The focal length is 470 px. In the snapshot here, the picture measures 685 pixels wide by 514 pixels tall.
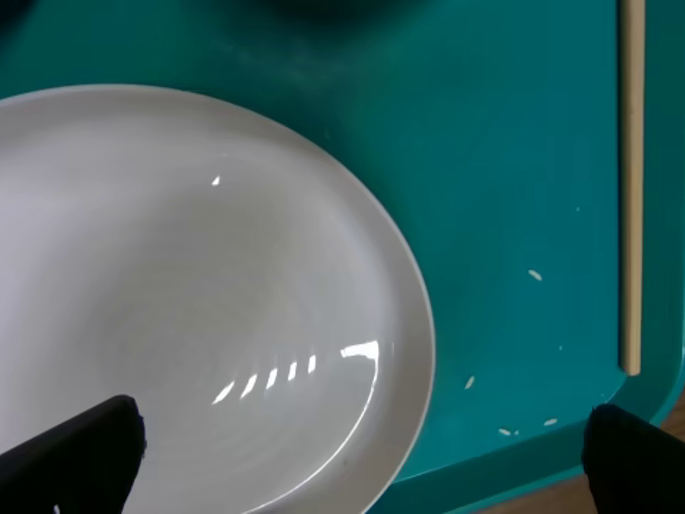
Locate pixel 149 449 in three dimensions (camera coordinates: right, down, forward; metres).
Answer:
(-0.073, 0.073, 0.179)

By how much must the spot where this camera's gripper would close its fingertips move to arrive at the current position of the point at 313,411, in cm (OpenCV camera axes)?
(-1.5, 2.8, 9.0)

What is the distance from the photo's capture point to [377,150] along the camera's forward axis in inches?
6.34

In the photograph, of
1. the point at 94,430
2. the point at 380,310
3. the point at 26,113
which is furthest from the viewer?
the point at 380,310

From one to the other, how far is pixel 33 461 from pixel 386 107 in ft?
0.439

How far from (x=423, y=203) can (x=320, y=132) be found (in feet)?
0.147

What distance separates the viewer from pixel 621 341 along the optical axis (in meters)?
0.201

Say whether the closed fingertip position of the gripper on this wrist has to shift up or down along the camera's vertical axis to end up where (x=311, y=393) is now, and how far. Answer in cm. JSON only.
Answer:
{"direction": "down", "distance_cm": 1.9}

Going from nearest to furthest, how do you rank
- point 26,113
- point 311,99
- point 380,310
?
point 26,113
point 311,99
point 380,310

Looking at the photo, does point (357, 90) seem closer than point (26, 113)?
No

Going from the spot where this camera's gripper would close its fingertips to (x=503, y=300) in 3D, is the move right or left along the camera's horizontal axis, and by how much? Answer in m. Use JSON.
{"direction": "right", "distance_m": 0.062}

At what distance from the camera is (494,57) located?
0.158 meters

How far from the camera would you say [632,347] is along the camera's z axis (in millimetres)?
198

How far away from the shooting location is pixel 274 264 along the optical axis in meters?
0.164

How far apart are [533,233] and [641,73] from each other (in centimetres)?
6.9

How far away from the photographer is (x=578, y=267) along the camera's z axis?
0.615 feet

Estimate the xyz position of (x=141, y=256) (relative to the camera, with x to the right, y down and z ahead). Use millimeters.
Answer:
(-66, 0, 157)

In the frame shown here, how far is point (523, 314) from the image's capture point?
0.623 ft

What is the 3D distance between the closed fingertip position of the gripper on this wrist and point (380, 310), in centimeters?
8.0

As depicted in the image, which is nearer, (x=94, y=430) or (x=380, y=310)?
(x=94, y=430)

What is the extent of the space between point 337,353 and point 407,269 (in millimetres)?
43

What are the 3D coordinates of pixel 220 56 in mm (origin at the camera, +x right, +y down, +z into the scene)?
(-38, -62, 145)

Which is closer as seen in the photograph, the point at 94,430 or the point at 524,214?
the point at 94,430

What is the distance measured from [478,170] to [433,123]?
0.98 inches

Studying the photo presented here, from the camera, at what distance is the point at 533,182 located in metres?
0.173

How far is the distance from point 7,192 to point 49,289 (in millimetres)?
33

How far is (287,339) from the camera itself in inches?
6.85
